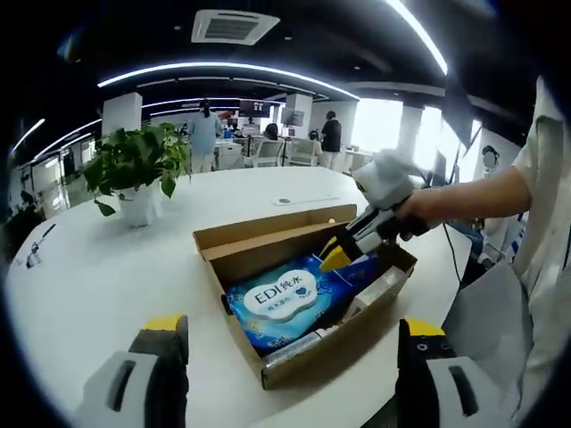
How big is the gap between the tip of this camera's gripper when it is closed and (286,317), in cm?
10.7

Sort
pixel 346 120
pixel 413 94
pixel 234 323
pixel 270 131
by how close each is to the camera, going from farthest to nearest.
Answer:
pixel 346 120 → pixel 413 94 → pixel 270 131 → pixel 234 323

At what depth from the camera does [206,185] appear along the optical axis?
2.487 feet

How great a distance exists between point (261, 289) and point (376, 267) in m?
0.20

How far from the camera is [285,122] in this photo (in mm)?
3266

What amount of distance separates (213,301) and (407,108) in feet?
17.18

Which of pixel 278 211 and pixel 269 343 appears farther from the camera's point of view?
pixel 278 211

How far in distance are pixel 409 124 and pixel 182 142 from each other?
4.85m

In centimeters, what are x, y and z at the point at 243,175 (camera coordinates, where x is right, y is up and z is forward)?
(-27.4, 30.8, 94.6)

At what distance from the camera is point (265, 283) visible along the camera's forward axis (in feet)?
0.89

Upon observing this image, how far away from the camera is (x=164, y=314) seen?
0.22 m

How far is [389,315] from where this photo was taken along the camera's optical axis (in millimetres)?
272

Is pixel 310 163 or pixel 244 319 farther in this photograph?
pixel 310 163

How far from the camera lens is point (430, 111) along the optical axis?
279.4 cm

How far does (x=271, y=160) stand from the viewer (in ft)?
8.62

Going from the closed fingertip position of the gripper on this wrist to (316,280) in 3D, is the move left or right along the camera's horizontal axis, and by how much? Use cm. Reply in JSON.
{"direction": "right", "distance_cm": 3.5}

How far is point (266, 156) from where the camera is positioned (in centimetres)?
253.0

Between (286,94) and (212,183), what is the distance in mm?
6008

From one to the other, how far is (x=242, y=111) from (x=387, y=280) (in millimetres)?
3365

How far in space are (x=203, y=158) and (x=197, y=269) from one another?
262.1 centimetres

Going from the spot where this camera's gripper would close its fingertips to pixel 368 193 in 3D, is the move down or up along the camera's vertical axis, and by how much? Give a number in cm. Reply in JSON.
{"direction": "up", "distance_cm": 10.6}

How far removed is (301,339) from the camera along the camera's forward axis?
0.20 meters

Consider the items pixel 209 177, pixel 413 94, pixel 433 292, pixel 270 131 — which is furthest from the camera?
pixel 413 94

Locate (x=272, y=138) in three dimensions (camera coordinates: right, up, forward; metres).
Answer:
(-0.304, 1.306, 2.363)

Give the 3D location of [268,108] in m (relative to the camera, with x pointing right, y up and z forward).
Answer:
(-0.465, 2.267, 2.858)

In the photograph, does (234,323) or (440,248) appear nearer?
(234,323)

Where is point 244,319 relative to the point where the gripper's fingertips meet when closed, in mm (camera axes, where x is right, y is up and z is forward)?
(-60, -57, 85)
